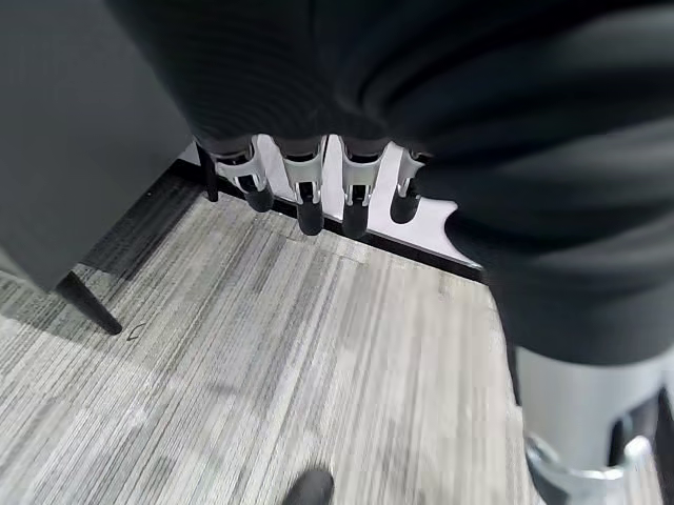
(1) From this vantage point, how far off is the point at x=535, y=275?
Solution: 5.9cm
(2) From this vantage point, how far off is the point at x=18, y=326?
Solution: 55.6cm
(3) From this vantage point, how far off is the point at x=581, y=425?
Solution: 7.4cm
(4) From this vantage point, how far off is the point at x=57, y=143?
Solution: 29.1cm
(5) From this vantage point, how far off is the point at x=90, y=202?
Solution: 35.5cm
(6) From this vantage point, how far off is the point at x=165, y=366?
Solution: 58.4cm
